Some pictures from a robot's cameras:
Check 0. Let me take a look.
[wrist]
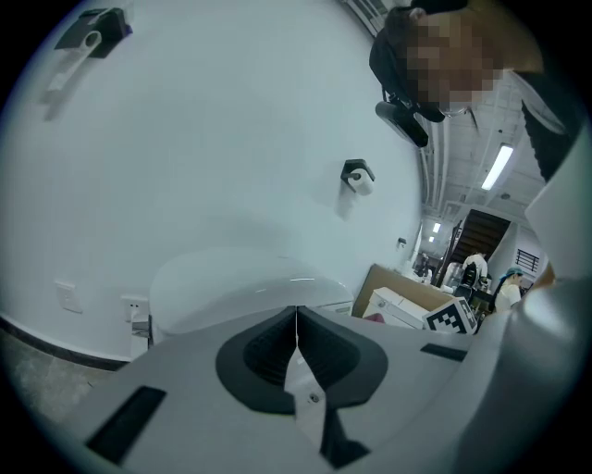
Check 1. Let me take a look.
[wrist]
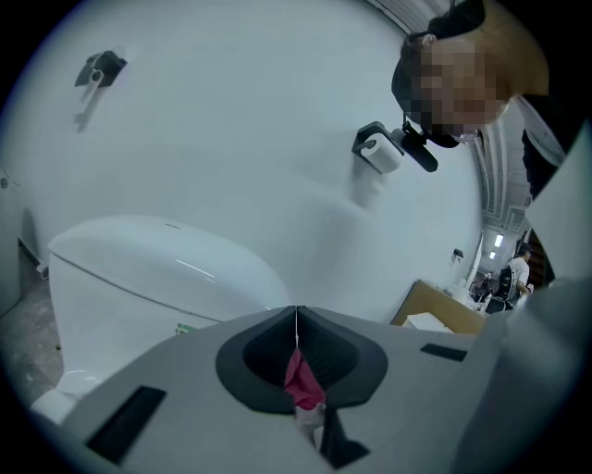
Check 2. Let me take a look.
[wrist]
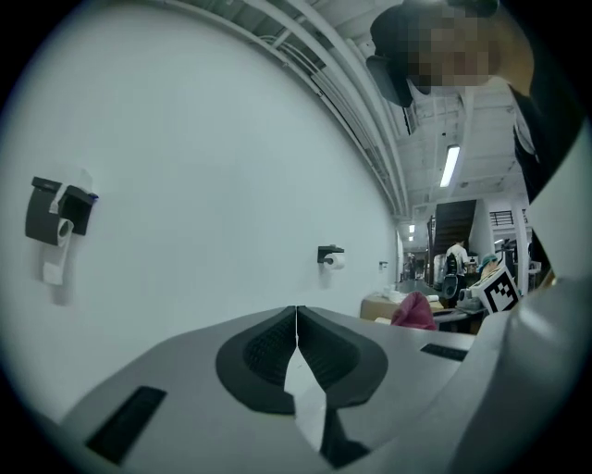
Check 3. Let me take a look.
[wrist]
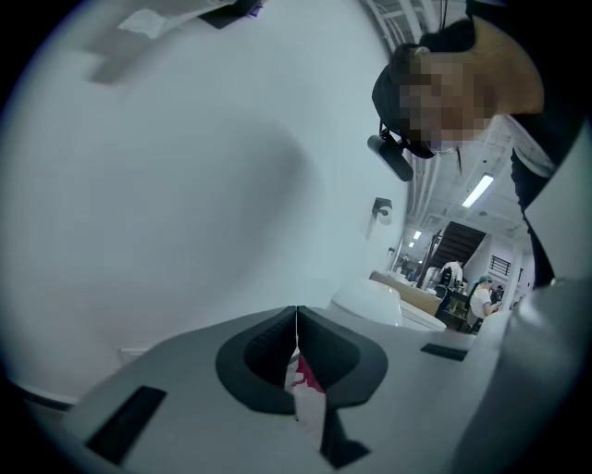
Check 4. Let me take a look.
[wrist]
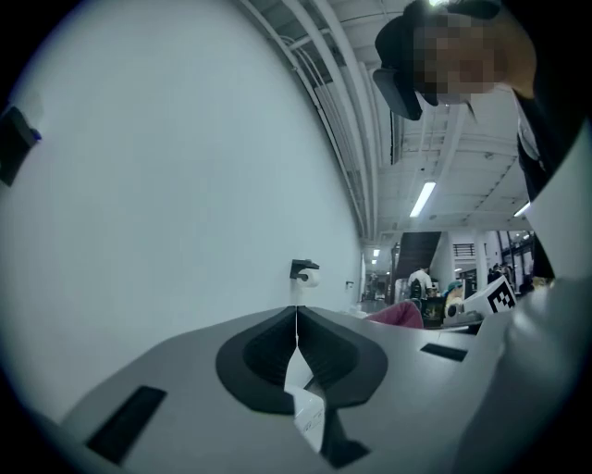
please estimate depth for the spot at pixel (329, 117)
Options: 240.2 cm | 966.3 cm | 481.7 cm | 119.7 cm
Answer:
119.7 cm
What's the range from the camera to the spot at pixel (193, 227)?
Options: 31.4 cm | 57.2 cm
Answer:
31.4 cm
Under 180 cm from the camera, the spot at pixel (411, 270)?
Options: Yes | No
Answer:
No
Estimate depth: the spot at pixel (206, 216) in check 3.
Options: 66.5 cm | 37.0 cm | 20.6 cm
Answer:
20.6 cm
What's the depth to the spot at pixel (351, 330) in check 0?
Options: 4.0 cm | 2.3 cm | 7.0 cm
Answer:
7.0 cm
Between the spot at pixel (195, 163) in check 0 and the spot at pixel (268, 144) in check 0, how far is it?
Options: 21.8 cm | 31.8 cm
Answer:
21.8 cm
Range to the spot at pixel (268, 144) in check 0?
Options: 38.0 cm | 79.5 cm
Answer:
38.0 cm
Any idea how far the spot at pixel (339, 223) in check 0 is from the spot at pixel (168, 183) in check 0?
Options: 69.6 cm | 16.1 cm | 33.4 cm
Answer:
69.6 cm
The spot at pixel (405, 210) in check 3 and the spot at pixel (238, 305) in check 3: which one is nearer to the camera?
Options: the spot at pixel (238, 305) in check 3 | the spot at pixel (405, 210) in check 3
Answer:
the spot at pixel (238, 305) in check 3
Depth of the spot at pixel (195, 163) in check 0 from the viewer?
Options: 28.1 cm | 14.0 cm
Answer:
28.1 cm
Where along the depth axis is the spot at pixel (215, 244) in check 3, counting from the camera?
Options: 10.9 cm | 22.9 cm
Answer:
22.9 cm
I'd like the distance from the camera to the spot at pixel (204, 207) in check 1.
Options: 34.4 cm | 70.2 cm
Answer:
34.4 cm
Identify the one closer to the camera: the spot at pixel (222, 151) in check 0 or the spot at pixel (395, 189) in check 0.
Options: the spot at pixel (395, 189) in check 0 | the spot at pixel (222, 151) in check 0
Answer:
the spot at pixel (222, 151) in check 0
